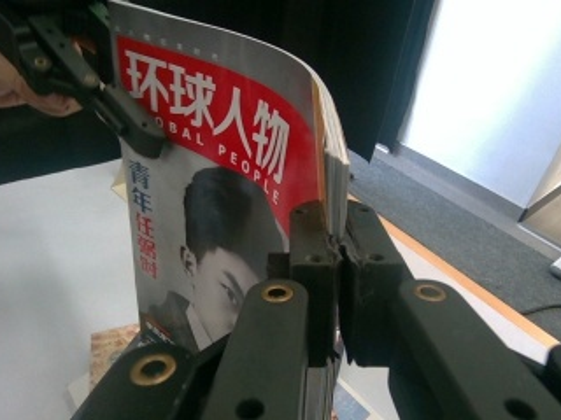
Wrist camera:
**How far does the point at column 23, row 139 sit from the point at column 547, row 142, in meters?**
~1.94 m.

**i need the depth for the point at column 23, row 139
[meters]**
~1.19 m.

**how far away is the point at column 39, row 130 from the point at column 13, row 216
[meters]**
~0.82 m.

